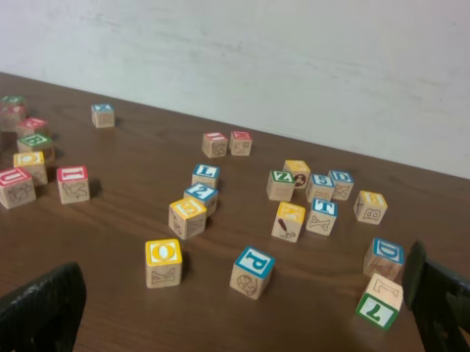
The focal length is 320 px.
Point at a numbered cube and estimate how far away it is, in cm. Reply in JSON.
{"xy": [383, 296], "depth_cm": 28.0}
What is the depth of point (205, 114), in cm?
63.5
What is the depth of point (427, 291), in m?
0.082
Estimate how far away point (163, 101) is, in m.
0.639
